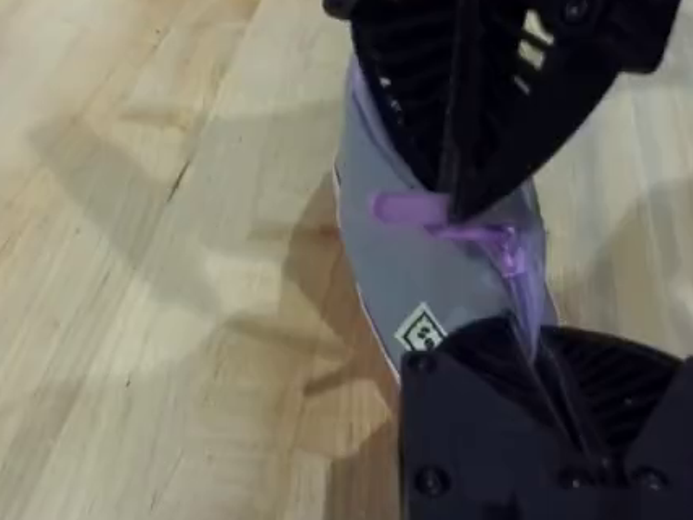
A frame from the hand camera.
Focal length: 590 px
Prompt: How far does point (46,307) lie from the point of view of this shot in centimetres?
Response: Its depth is about 27.7cm.

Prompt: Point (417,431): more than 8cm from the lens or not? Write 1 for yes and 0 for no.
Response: 1

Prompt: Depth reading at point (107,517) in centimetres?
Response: Approximately 23.1cm.

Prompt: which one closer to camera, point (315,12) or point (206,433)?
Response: Looks like point (206,433).

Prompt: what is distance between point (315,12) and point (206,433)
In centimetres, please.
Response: 31.2cm

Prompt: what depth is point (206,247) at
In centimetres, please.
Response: The depth is 30.7cm.

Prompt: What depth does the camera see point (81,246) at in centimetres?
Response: About 29.8cm.

